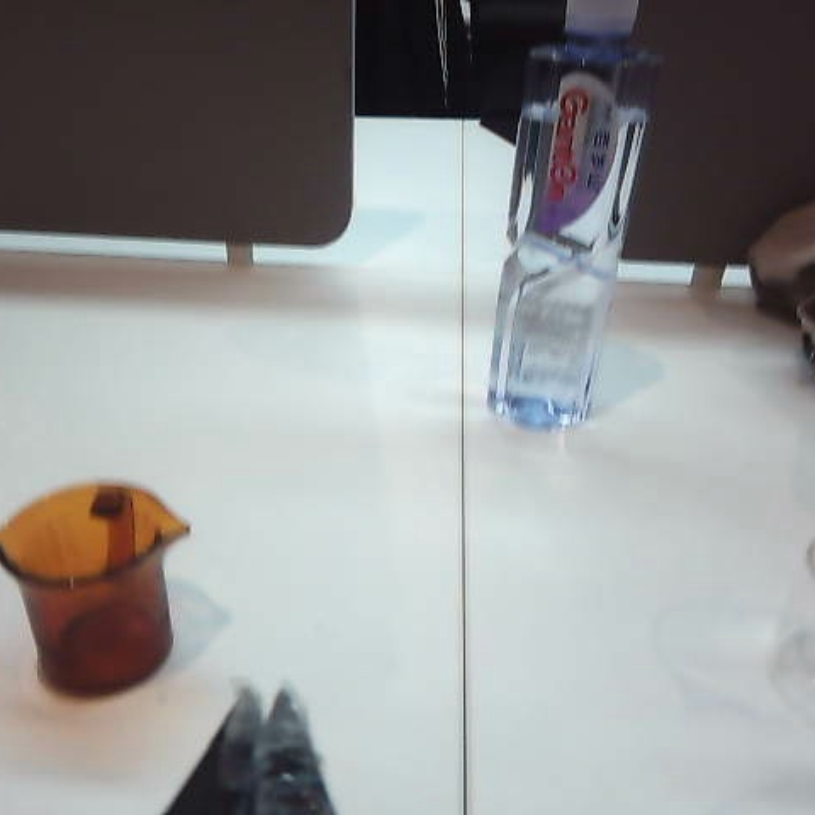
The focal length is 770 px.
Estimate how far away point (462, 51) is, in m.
2.516
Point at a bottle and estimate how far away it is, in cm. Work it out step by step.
Location: (590, 84)
Edges: (511, 200), (624, 222)
Apparent size = √((624 - 511)² + (222 - 200)²) = 115 px
True size ≈ 5.8 cm
Distance from the camera = focal length · true size / apparent size = 770 · 5.8 / 115 = 38.8 cm
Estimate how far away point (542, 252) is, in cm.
40.6
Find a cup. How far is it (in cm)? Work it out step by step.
Location: (84, 550)
Edges: (67, 490), (146, 676)
Apparent size = √((146 - 67)² + (676 - 490)²) = 202 px
True size ≈ 7.7 cm
Distance from the camera = focal length · true size / apparent size = 770 · 7.7 / 202 = 29.4 cm
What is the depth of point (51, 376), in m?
0.511
